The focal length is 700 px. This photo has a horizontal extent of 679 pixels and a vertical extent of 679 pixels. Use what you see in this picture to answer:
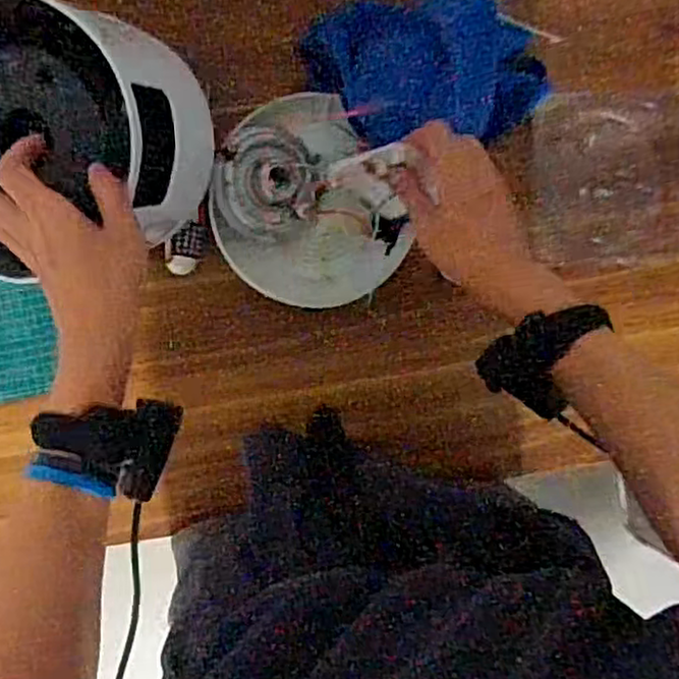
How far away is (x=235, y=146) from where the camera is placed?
650mm

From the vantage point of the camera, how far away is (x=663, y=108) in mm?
784

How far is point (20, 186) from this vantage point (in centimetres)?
44.9

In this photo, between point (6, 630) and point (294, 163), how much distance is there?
46.6cm

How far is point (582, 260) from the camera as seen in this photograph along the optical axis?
783 mm

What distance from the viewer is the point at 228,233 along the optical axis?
0.67 meters

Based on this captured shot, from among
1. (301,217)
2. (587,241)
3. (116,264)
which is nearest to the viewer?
(116,264)

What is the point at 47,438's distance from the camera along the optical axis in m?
0.43

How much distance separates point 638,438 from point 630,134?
434mm

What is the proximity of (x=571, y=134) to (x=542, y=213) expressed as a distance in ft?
0.27

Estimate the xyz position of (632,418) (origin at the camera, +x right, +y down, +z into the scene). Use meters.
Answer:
(0.177, 0.048, 0.448)

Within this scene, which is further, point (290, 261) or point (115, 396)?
point (290, 261)

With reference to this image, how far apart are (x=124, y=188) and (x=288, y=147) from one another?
0.22m

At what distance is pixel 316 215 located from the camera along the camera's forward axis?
68.6cm

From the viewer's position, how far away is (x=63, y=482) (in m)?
0.43

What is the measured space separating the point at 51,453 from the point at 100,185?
0.19m

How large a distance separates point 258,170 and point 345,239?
0.11 m

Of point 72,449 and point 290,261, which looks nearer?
point 72,449

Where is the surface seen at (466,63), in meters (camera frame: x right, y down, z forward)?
(0.124, -0.276, 0.716)

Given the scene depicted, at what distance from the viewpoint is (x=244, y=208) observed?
2.191 ft

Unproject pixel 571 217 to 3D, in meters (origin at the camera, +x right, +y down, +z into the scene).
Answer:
(0.243, -0.130, 0.770)

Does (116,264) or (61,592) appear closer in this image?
(61,592)

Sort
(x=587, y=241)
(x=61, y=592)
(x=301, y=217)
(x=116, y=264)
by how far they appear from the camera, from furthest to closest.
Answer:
(x=587, y=241), (x=301, y=217), (x=116, y=264), (x=61, y=592)
